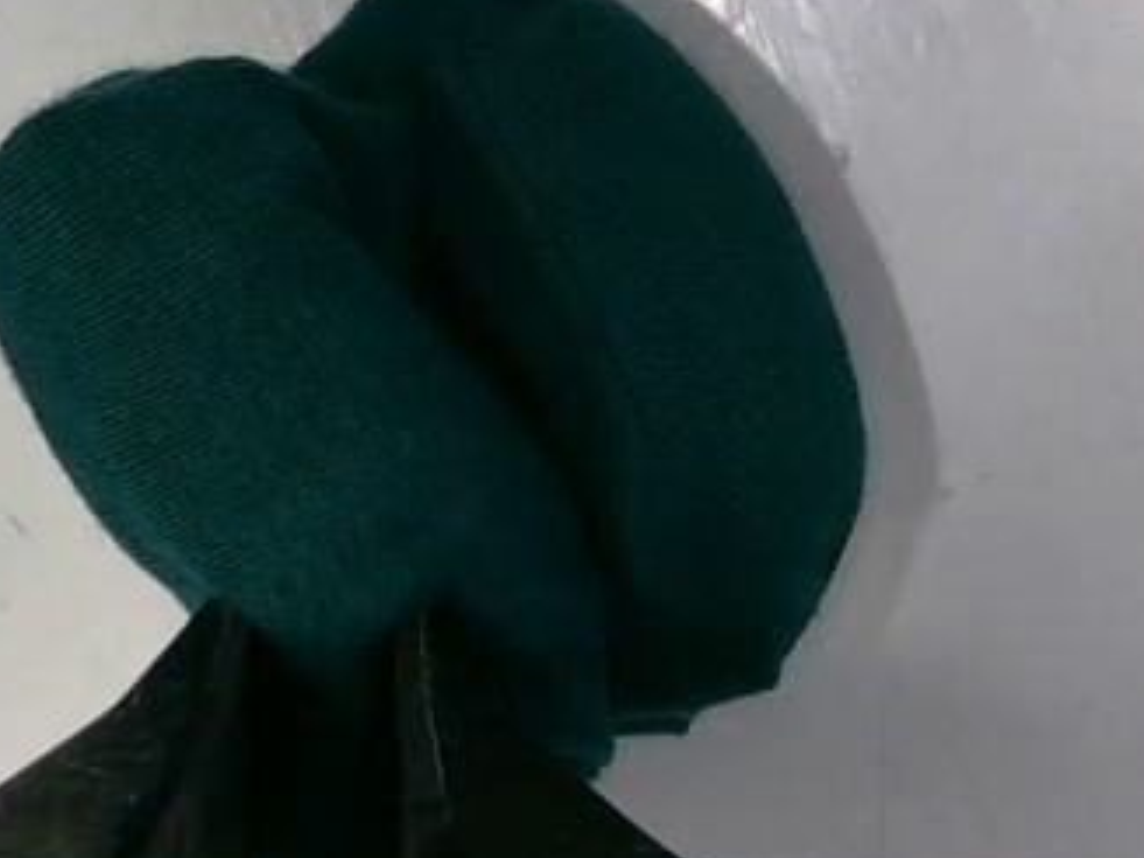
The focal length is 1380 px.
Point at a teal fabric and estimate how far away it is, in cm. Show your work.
Location: (442, 309)
Endpoints: (141, 562), (812, 264)
Apparent size = √((812 - 141)² + (562 - 264)²) = 734 px
Physical size ≈ 7.2 cm
Depth = focal length · physical size / apparent size = 1380 · 7.2 / 734 = 13.5 cm
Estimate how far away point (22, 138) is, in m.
0.132
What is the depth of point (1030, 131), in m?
0.123
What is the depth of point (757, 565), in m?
0.136
